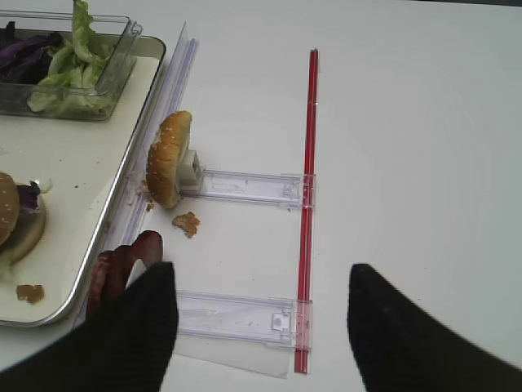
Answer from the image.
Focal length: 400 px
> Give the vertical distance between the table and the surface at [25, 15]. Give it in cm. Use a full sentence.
The surface at [25, 15] is 4.4 centimetres above the table.
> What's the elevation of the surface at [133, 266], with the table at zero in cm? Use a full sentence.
Relative to the table, the height of the surface at [133, 266] is 6.3 centimetres.
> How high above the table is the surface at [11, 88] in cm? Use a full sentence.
Measured up from the table, the surface at [11, 88] is at 3.8 centimetres.
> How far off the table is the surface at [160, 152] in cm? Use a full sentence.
The surface at [160, 152] is 7.4 centimetres above the table.
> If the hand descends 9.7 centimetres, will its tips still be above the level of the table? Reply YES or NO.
YES.
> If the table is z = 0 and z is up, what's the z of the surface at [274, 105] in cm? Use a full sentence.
The surface at [274, 105] is 0.0 centimetres above the table.
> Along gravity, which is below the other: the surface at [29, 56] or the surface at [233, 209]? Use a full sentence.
Of the surface at [29, 56] and the surface at [233, 209], the surface at [233, 209] is lower.
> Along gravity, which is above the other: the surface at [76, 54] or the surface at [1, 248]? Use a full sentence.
The one that's higher is the surface at [76, 54].
